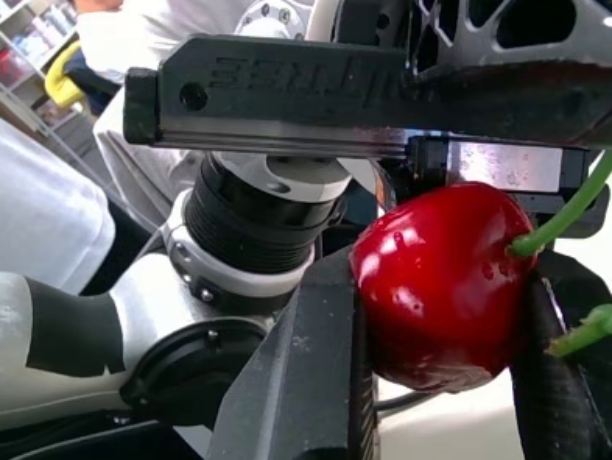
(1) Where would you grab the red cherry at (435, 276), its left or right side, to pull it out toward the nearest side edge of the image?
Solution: right
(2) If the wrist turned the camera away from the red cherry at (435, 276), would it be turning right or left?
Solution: left
